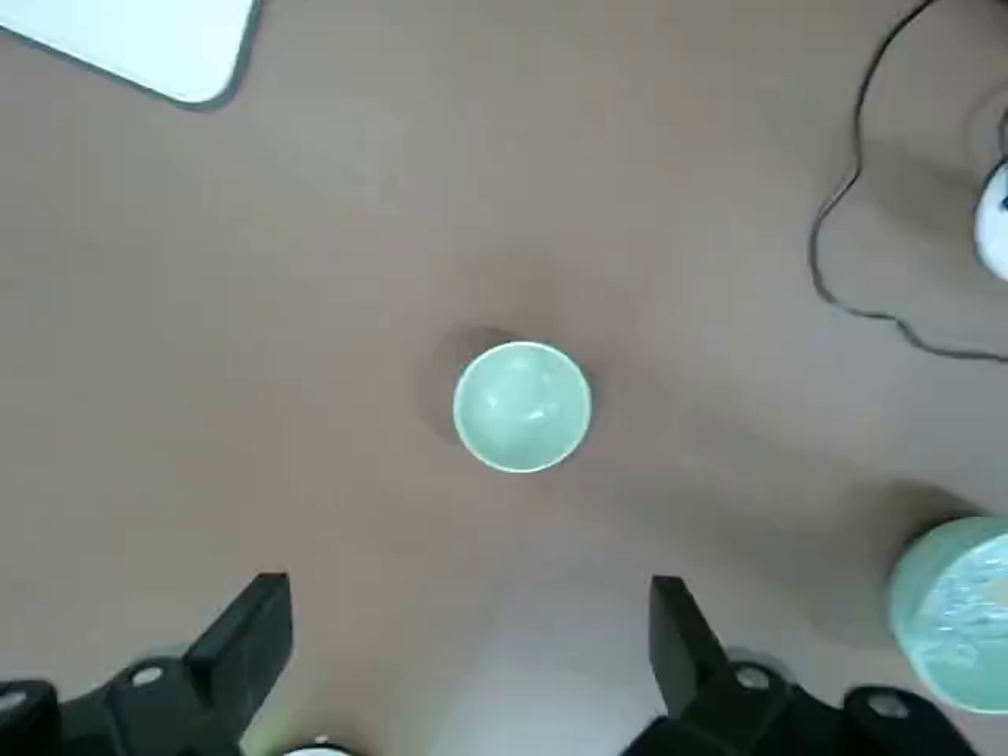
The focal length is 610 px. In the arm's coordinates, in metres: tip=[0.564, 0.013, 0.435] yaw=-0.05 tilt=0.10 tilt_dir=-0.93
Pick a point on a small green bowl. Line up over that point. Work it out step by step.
Small green bowl: at (522, 408)
Where the gripper would land: (474, 345)
Gap right in the picture ≈ 0.044 m
Gap up in the picture ≈ -0.059 m
Picture right, in the arm's axes = (cos(yaw), sin(yaw)) = (cos(-0.05), sin(-0.05)) = (0.999, -0.050)
Picture up, in the arm's axes = (-sin(yaw), cos(yaw)) = (0.050, 0.999)
Move = gap right × picture right + gap up × picture up = 0.044 × (0.999, -0.050) + (-0.059) × (0.050, 0.999) = (0.041, -0.061) m
Goal = tip + move = (0.564, 0.013) + (0.041, -0.061) = (0.605, -0.048) m
Length of the move = √(0.041² + (-0.061)²) = 0.073 m
Lined up before the move (within 0.02 m)? 0.073 ≥ 0.02, so no
